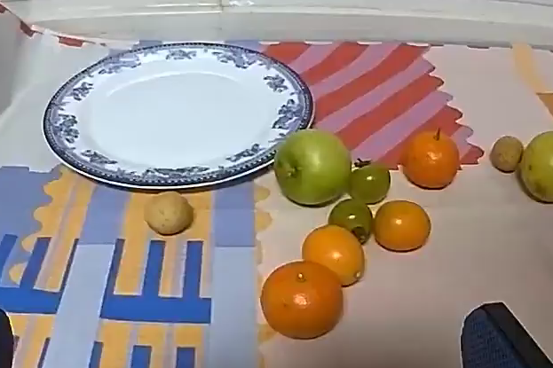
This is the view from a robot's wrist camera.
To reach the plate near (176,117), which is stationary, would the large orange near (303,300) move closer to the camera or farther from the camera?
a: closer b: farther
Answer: b
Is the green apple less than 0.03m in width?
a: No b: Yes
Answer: a
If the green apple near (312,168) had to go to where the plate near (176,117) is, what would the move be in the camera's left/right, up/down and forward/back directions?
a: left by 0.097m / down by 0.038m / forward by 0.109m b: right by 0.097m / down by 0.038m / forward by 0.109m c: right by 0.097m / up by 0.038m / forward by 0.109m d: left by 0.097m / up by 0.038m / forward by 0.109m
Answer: d
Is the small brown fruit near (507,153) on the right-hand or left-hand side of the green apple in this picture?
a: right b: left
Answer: a
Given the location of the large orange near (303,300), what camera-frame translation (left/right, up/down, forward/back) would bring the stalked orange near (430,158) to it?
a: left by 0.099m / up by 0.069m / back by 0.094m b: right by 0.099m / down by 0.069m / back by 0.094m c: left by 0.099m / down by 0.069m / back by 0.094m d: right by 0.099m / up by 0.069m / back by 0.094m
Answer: c
